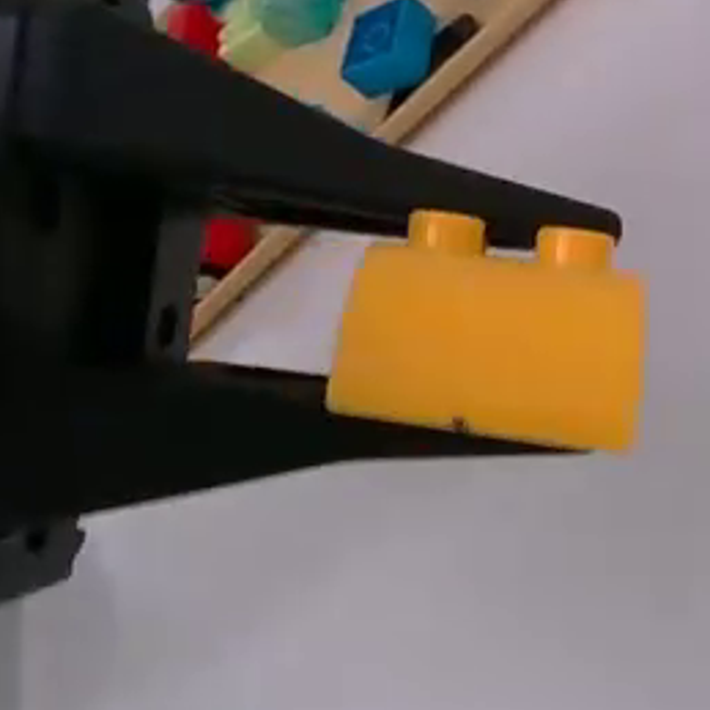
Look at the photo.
will need to grip the yellow block at [470, 338], how wide is it
Answer: 2.1cm
What would the yellow block at [470, 338] measure tip to tip?
Answer: 3.5cm
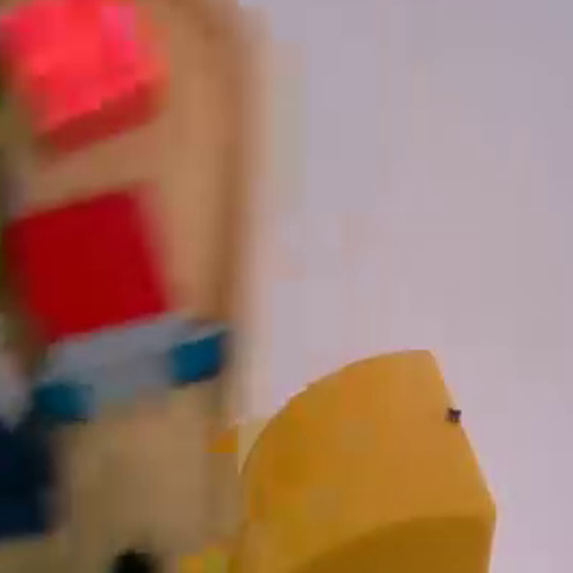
will need to grip the darker red block at [84, 271], how wide is it
Answer: 3.3cm
